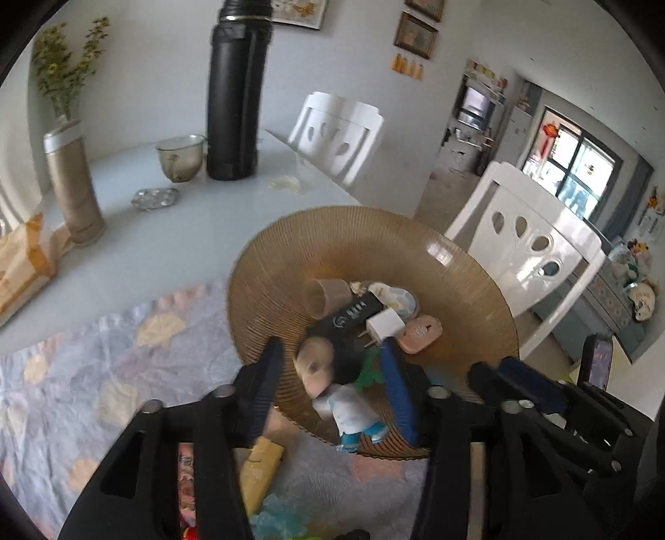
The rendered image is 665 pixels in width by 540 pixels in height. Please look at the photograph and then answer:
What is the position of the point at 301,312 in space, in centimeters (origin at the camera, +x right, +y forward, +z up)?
(-2.6, 24.6, -3.4)

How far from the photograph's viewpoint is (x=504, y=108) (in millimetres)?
3044

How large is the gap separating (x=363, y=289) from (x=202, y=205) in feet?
0.98

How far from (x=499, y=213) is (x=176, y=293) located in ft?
2.19

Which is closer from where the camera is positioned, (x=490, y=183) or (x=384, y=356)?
(x=384, y=356)

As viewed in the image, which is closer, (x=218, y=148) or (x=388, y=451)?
(x=388, y=451)

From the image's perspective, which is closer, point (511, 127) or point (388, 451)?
point (388, 451)

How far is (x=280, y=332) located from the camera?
218mm

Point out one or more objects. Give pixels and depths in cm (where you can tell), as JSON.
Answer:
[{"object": "yellow block", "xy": [261, 461], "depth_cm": 14.5}, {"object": "figurine", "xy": [332, 381], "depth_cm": 9.8}, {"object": "patterned cloth", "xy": [83, 374]}, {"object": "tan cup", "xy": [324, 295], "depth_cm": 23.8}, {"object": "white plug", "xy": [384, 324], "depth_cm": 22.4}]

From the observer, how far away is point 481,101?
2832 millimetres

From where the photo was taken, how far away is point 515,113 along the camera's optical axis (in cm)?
295.8

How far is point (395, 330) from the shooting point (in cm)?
22.2

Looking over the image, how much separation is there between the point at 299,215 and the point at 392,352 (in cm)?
19.5

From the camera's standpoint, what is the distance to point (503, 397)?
94 millimetres

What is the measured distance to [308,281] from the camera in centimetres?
26.1

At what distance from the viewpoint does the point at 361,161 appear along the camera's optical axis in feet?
1.88

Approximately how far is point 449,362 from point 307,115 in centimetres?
81.5

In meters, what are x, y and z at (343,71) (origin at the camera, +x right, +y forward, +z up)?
(0.058, 0.766, 0.815)
